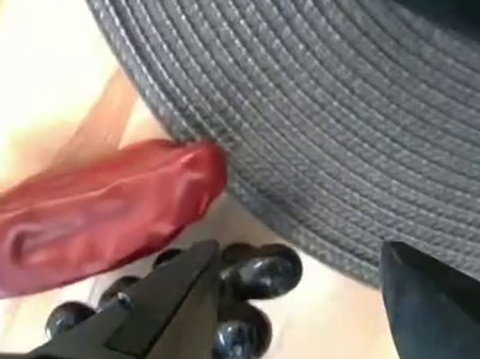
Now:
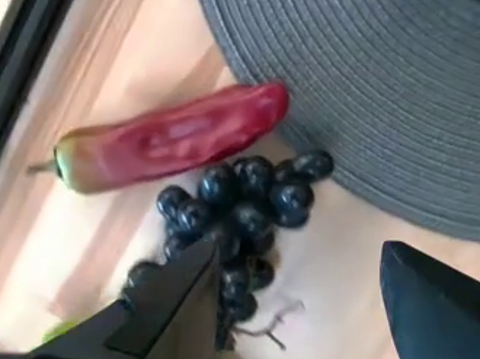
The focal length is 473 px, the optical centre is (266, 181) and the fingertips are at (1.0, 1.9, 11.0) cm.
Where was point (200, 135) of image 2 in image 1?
[99, 229]
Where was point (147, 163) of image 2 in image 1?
[28, 271]
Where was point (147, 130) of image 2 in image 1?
[22, 222]
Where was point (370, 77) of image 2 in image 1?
[356, 103]
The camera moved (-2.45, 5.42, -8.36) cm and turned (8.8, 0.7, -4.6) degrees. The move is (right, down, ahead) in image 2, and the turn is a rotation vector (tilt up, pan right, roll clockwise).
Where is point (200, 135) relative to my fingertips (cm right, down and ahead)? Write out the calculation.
Match in image 1: (99, 229)
Lens distortion: small
Without the rotation = (99, 229) rotated by (-8.8, -0.7, 4.6) degrees = (82, 290)
Parallax in y = 290 - 135 = 155 px
Pixels from centre = 290 - 181 = 109 px
Depth = (focal length * move down - pixels from centre * move ahead) / parallax = (473 * 5.42 - 109 * (-8.36)) / 155 = (2563.66 - (-911.24)) / 155 = 3474.9 / 155 = 22.4 cm
Right of the camera = (x - centre x) * depth / focal length = (200 - 266) * 22.4 / 473 = -3.1 cm
Down from the camera = (y - centre y) * depth / focal length = (135 - 181) * 22.4 / 473 = -2.2 cm
From the fingertips = (right, down, depth) - fingertips = (-3.1, -2.2, 22.4) - (1.0, 1.9, 11.0) = (-4.1, -4.1, 11.4) cm
Would the fingertips close on that exact spot? no
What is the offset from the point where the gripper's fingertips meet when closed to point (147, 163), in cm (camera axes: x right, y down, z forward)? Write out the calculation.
Match in image 1: (28, 271)
Lens distortion: small
Without the rotation = (28, 271) rotated by (-8.8, -0.7, 4.6) degrees = (1, 329)
Parallax in y = 329 - 163 = 166 px
Pixels from centre = 329 - 181 = 148 px
Depth = (focal length * move down - pixels from centre * move ahead) / parallax = (473 * 5.42 - 148 * (-8.36)) / 166 = (2563.66 - (-1237.28)) / 166 = 3800.94 / 166 = 22.9 cm
Right of the camera = (x - centre x) * depth / focal length = (147 - 266) * 22.9 / 473 = -5.8 cm
Down from the camera = (y - centre y) * depth / focal length = (163 - 181) * 22.9 / 473 = -0.9 cm
From the fingertips = (right, down, depth) - fingertips = (-5.8, -0.9, 22.9) - (1.0, 1.9, 11.0) = (-6.8, -2.8, 11.9) cm
Would the fingertips close on that exact spot? no
